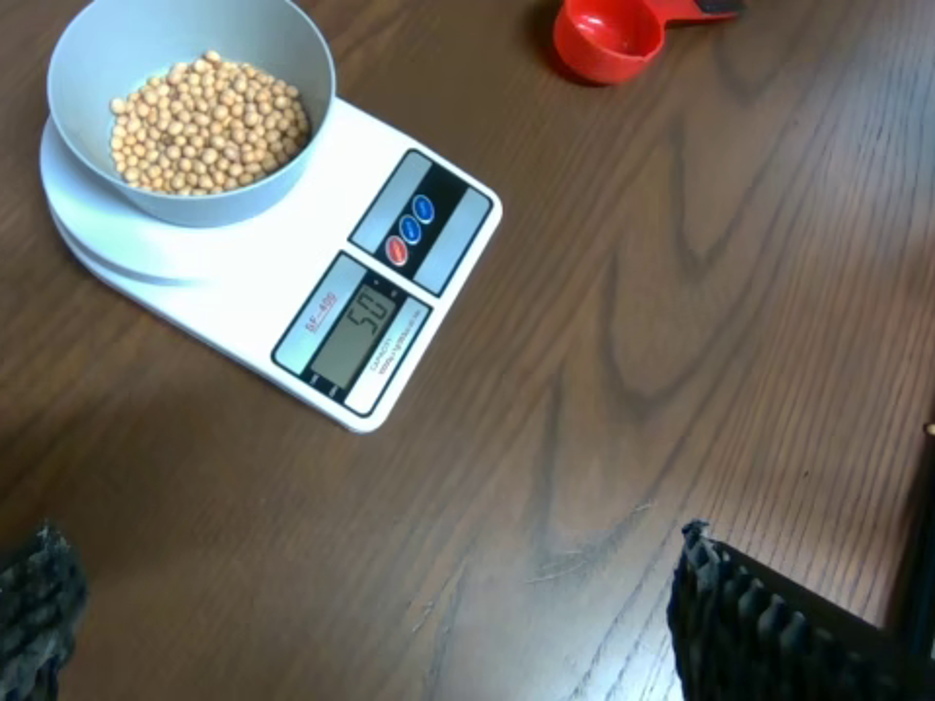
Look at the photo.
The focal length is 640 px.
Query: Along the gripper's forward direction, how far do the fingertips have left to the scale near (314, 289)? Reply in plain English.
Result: Estimated 222 mm.
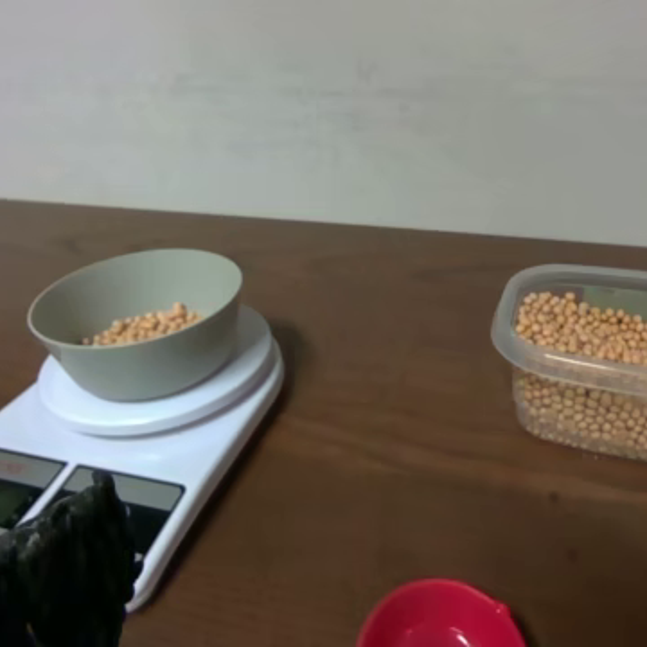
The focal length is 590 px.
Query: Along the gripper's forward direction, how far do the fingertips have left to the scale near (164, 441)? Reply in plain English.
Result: Estimated 195 mm.
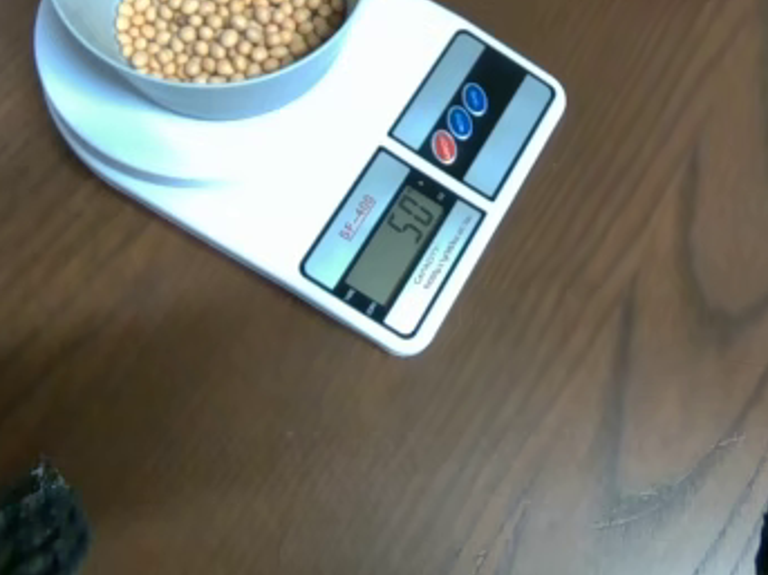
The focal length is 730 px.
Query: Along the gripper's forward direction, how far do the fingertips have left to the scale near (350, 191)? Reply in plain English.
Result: Estimated 222 mm.
